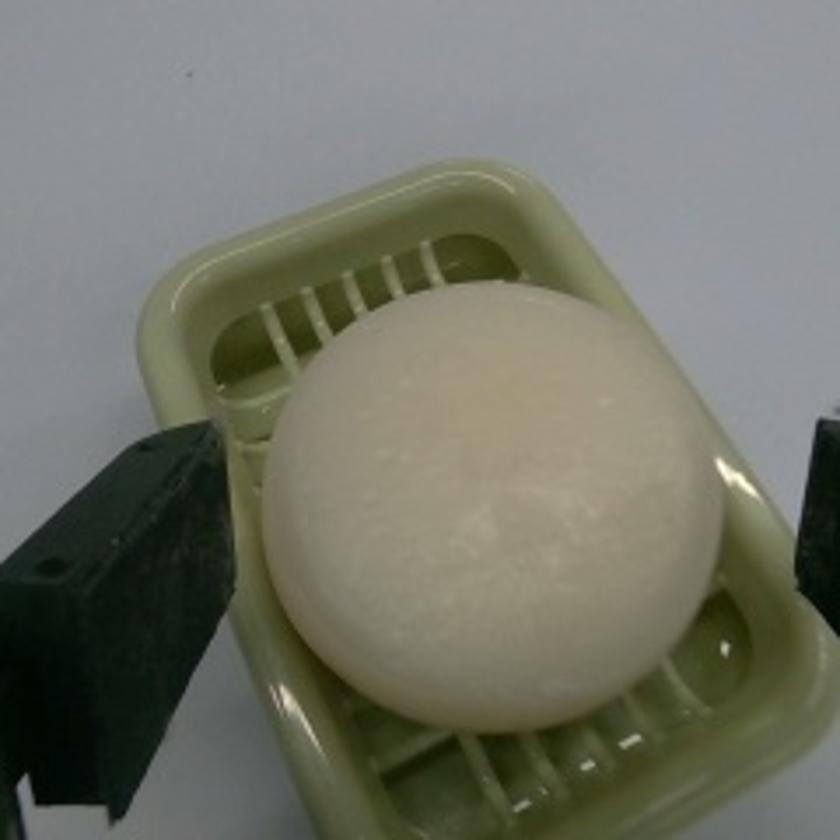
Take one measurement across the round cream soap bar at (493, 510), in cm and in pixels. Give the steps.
Real size ~ 6.7 cm
Edges: (493, 281), (493, 729)
Size in pixels = 729 - 281 = 448 px
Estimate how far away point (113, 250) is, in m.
0.181
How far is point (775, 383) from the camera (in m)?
0.166
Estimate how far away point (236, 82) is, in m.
0.205
